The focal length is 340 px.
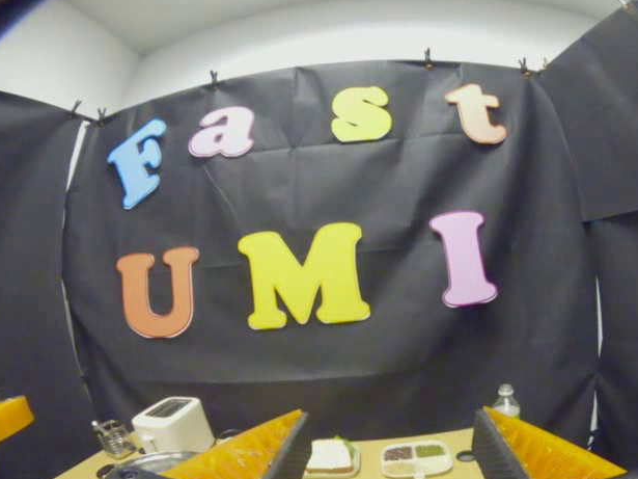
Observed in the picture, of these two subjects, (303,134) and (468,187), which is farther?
(303,134)

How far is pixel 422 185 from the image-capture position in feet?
3.151

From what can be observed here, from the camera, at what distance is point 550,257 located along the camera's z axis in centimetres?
83.3

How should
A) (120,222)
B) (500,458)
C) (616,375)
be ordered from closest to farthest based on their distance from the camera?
(500,458), (616,375), (120,222)

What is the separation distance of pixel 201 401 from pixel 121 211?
781 millimetres

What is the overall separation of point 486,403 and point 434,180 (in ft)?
2.624

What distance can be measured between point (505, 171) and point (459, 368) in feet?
2.318

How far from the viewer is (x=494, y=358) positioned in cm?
82.8

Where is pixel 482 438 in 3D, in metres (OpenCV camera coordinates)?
(0.064, 0.091, 0.101)

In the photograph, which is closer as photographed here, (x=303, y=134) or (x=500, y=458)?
(x=500, y=458)

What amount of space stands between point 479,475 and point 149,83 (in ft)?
6.236

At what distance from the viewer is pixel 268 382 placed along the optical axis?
2.920 feet

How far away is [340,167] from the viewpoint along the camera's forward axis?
3.314 ft

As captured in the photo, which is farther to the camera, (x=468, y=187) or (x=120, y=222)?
(x=120, y=222)

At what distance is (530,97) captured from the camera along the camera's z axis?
94.6cm

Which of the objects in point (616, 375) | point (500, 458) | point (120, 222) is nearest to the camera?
point (500, 458)

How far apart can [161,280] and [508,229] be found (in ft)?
3.608

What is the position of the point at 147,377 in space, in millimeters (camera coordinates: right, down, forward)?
(-604, 481, 931)

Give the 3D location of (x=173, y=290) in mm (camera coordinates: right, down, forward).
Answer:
(-466, 162, 978)

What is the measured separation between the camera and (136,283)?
39.34 inches

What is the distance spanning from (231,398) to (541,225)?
3.701 feet

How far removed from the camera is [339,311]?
930 mm

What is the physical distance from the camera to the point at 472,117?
0.979m
